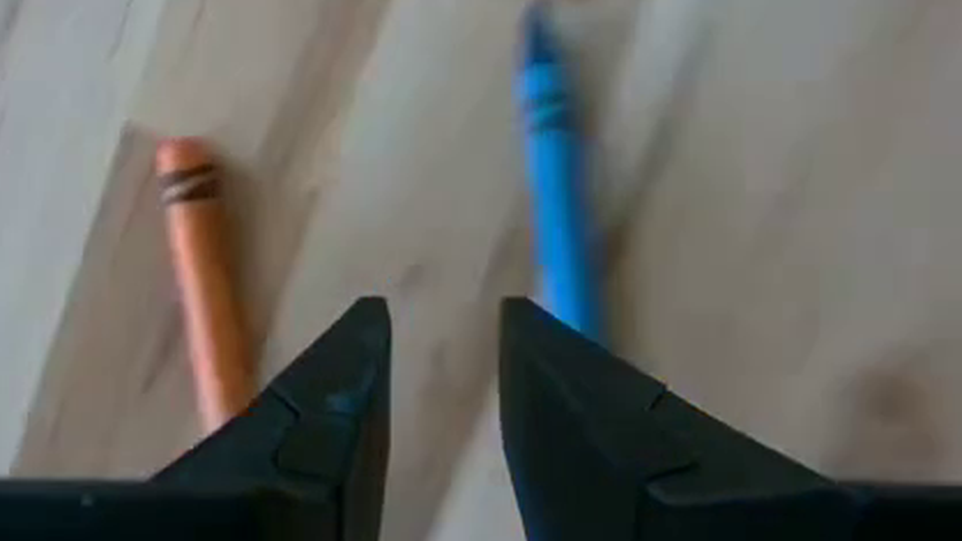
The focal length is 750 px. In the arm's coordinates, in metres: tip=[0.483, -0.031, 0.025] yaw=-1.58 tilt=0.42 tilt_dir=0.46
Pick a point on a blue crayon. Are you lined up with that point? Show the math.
Blue crayon: pixel (558, 189)
Going straight down, the gripper lands at: (469, 313)
Offset right in the image ≈ 0.016 m
Offset up in the image ≈ 0.022 m
Image right, in the arm's axes = (cos(yaw), sin(yaw)) = (cos(-1.58), sin(-1.58)) = (-0.009, -1.000)
Image up, in the arm's axes = (-sin(yaw), cos(yaw)) = (1.000, -0.009)
Move = offset right × image right + offset up × image up = 0.016 × (-0.009, -1.000) + 0.022 × (1.000, -0.009) = (0.022, -0.016) m
Target = tip + move = (0.483, -0.031) + (0.022, -0.016) = (0.505, -0.047) m
Length of the move = √(0.022² + (-0.016)²) = 0.027 m
Lined up (within 0.02 m)? 0.027 ≥ 0.02, so no
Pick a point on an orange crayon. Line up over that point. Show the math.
Orange crayon: pixel (201, 268)
Going straight down, the gripper lands at: (469, 313)
Offset right in the image ≈ -0.050 m
Offset up in the image ≈ 0.008 m
Image right, in the arm's axes = (cos(yaw), sin(yaw)) = (cos(-1.58), sin(-1.58)) = (-0.009, -1.000)
Image up, in the arm's axes = (-sin(yaw), cos(yaw)) = (1.000, -0.009)
Move = offset right × image right + offset up × image up = -0.050 × (-0.009, -1.000) + 0.008 × (1.000, -0.009) = (0.008, 0.050) m
Target = tip + move = (0.483, -0.031) + (0.008, 0.050) = (0.491, 0.019) m
Length of the move = √(0.008² + 0.050²) = 0.051 m
Lined up already (within 0.02 m)? 0.051 ≥ 0.02, so no
